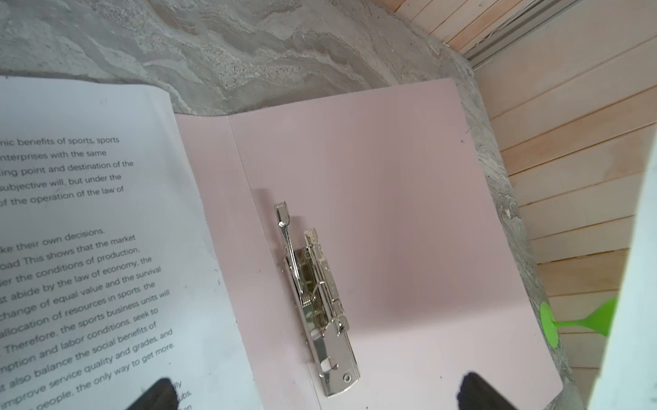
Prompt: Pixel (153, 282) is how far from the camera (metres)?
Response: 0.163 m

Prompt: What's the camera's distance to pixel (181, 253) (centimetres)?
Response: 17.6 cm

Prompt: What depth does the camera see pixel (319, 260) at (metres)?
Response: 0.222 m

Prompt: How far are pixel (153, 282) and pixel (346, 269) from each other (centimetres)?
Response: 13.7 cm

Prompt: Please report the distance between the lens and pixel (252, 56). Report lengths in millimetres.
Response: 262 mm

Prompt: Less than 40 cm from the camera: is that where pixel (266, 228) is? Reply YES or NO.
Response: YES

